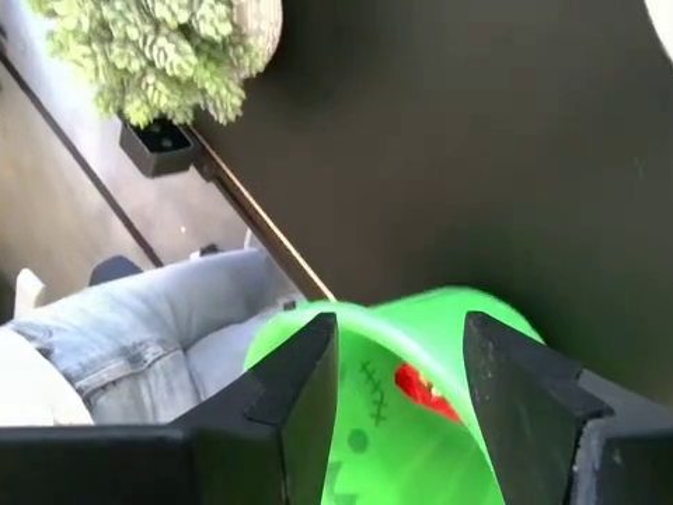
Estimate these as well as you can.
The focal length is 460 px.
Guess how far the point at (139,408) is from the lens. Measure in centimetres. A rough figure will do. 68cm
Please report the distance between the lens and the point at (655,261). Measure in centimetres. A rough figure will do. 23cm
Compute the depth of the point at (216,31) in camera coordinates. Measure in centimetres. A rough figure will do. 23cm
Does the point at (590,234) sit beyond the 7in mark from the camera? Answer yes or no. Yes
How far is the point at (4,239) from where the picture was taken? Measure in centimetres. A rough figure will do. 309cm
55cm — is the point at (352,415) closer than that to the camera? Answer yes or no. Yes
